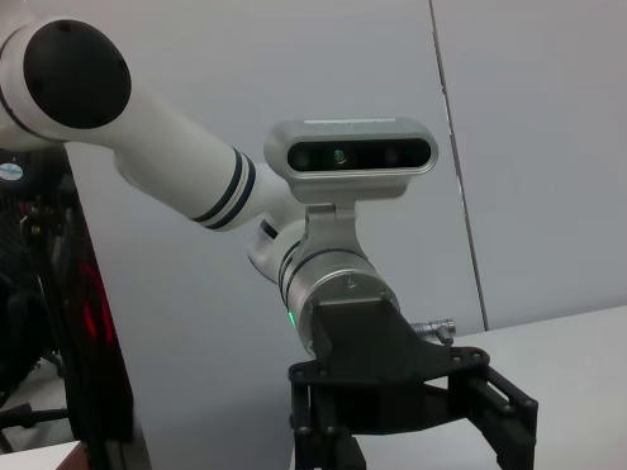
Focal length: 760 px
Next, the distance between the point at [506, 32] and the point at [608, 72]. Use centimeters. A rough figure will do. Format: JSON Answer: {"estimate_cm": 12}
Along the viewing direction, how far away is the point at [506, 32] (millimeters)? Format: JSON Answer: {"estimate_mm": 832}
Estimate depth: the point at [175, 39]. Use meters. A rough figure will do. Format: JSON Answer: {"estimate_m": 0.88}
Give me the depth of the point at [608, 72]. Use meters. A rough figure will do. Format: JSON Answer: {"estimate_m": 0.83}
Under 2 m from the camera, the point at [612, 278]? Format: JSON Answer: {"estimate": true}
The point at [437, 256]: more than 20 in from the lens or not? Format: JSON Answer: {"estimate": true}
